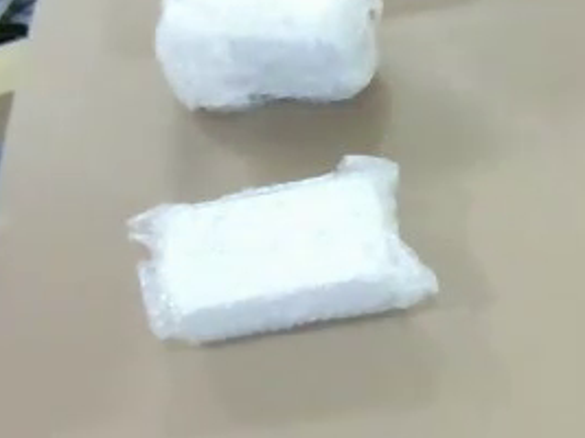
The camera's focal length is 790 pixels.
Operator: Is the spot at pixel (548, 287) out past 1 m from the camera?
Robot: No
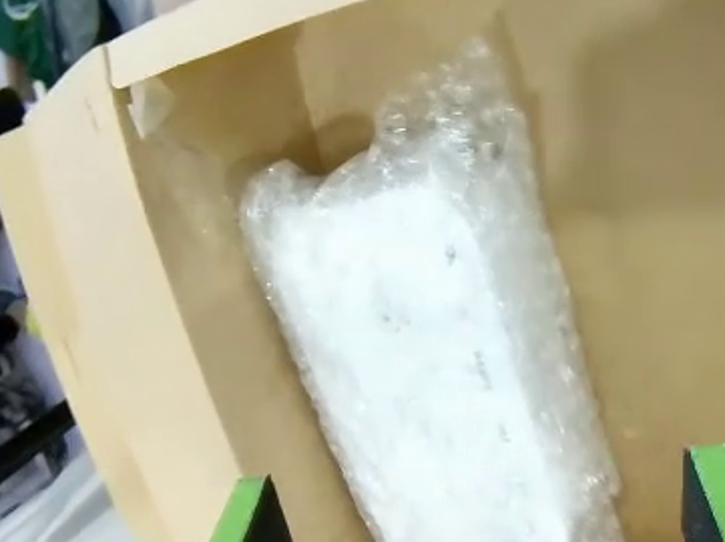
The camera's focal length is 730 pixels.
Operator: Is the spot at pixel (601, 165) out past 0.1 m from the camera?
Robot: Yes
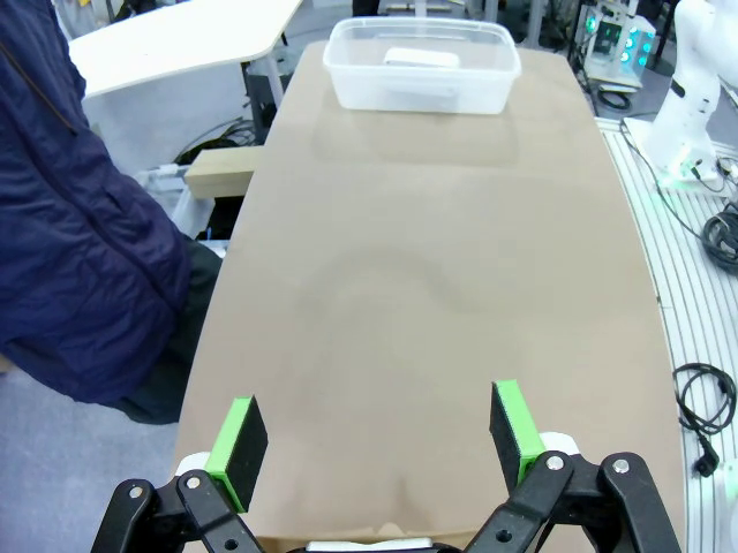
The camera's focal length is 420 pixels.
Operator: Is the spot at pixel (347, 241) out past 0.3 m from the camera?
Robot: Yes
